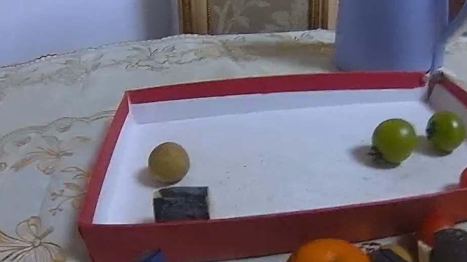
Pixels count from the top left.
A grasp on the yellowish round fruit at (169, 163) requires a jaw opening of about 0.027 meters.
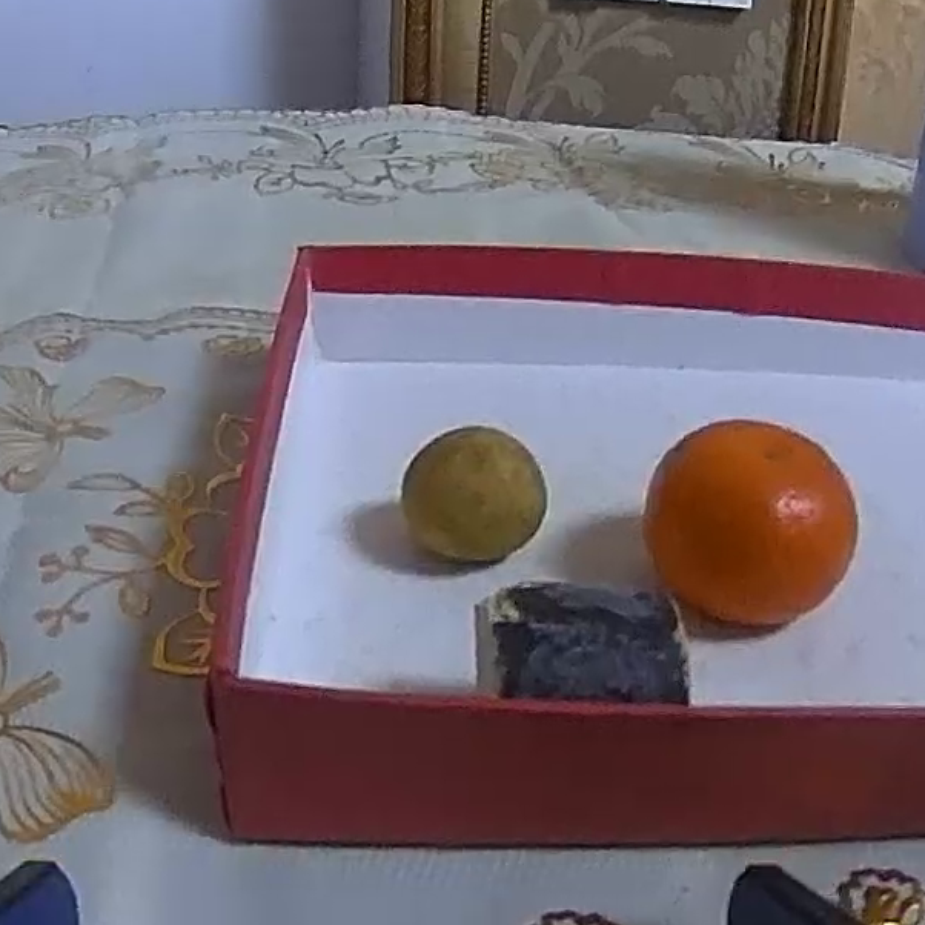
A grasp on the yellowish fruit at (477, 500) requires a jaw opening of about 0.029 meters.
